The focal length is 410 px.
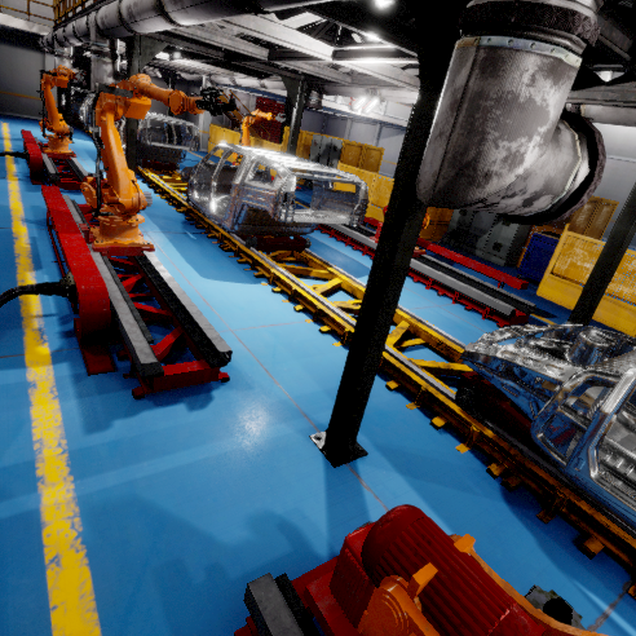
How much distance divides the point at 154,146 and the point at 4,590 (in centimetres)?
1257

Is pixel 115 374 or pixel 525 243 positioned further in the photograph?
pixel 525 243

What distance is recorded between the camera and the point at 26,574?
2216mm

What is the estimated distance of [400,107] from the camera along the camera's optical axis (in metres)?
29.5

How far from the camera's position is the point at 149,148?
12888 mm

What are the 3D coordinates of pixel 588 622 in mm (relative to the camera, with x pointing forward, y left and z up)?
(2698, -1672, -1879)

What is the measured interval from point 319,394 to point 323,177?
3583 mm

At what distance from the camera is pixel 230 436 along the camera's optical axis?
345 cm

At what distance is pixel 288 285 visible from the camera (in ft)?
21.4

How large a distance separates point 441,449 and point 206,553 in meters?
2.27

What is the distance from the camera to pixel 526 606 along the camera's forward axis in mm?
1425

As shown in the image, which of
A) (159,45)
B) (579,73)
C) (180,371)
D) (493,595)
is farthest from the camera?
(159,45)

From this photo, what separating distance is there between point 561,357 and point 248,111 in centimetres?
3388

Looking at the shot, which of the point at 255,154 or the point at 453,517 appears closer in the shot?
the point at 453,517

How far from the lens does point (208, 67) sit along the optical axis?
40.2 feet

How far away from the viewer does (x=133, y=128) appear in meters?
8.17

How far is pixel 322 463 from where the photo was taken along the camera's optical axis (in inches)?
134

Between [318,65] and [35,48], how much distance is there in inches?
803

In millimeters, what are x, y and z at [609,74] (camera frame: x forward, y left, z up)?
(21236, -14972, 12587)

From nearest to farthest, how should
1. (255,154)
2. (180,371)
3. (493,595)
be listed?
(493,595) < (180,371) < (255,154)

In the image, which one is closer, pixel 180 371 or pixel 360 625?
pixel 360 625

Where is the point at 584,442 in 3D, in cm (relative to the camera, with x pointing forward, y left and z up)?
(301, -188, -87)

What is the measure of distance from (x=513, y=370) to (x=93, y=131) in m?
5.32
